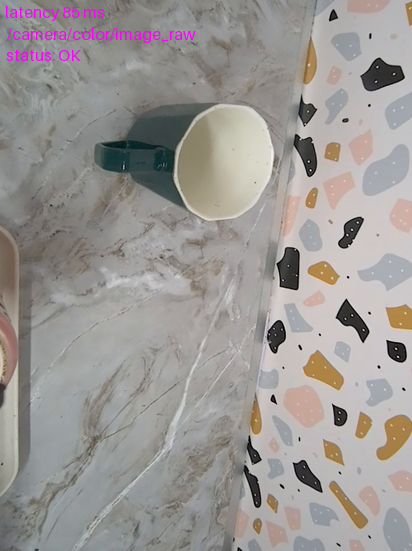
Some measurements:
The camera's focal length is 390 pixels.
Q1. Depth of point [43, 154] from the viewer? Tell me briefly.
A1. Looks like 301 mm.

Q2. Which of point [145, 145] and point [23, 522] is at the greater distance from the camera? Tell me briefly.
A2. The farther one is point [23, 522].

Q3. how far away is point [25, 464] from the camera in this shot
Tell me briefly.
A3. About 408 mm from the camera.

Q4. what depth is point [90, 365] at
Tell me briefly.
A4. It's roughly 405 mm from the lens.

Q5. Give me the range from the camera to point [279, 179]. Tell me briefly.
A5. It's 455 mm away.

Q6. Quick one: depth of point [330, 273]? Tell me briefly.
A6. Around 475 mm.

